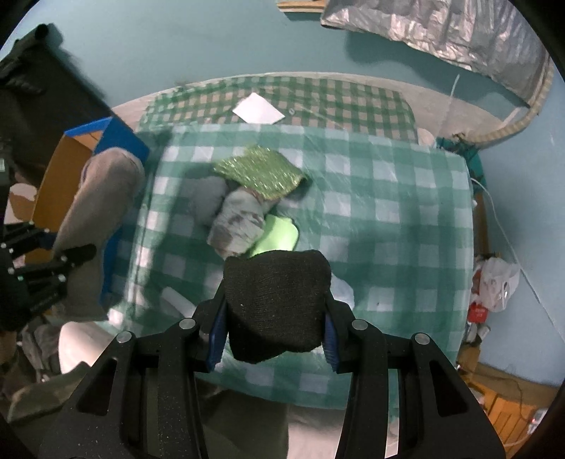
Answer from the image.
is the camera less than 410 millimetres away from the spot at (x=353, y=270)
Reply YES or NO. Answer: YES.
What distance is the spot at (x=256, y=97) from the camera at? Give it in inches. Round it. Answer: About 28 inches.
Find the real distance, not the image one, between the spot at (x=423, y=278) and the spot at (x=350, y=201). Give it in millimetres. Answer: About 144 millimetres.
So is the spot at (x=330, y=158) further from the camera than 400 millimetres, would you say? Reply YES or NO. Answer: NO.
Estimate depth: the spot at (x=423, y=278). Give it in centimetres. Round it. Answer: About 23 centimetres.
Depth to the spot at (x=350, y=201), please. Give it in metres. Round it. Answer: About 0.27 metres.
